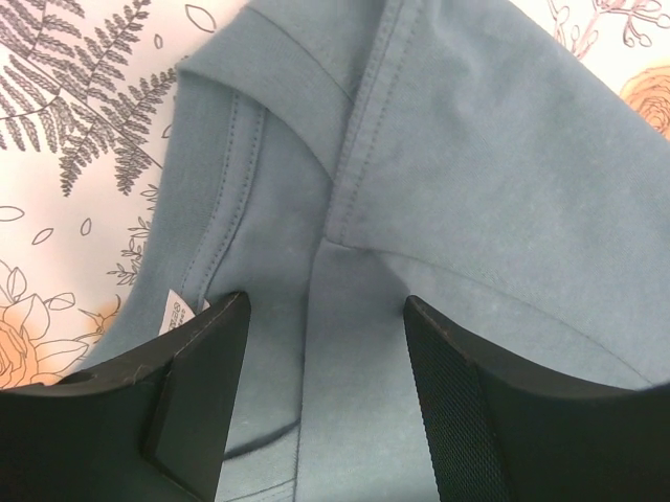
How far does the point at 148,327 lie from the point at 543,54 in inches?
6.71

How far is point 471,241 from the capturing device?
0.153 meters

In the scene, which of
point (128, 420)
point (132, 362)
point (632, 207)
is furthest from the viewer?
point (632, 207)

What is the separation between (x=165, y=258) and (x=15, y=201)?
5.2cm

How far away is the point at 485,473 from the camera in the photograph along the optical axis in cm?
7.2

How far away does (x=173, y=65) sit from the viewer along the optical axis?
13.0cm

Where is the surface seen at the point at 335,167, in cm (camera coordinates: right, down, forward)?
(0.3, -3.0, 14.2)

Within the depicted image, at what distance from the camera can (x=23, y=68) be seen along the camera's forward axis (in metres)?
0.127

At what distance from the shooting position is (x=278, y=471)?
171mm

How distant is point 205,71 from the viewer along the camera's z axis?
0.130 metres

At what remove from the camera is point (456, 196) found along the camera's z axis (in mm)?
148

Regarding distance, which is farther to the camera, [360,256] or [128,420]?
[360,256]

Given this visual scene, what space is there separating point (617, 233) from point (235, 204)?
0.479 ft

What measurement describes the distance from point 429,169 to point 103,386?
0.119 metres

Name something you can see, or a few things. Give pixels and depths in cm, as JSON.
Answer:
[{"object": "cloth", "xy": [419, 188], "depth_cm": 14.7}]

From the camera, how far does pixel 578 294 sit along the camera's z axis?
163 millimetres

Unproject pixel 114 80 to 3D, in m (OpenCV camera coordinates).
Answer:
(-0.068, -0.056, 0.130)

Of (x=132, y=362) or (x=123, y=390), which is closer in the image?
(x=123, y=390)
